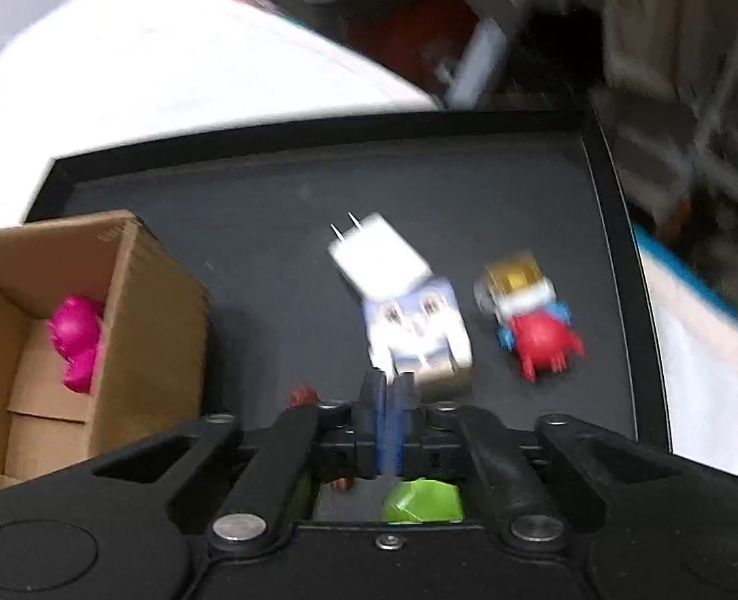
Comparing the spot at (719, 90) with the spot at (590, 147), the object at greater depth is the spot at (719, 90).
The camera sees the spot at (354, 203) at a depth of 30.2 centimeters.
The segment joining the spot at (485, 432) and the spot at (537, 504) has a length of 2.7 centimeters.
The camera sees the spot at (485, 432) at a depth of 9.0 centimeters.
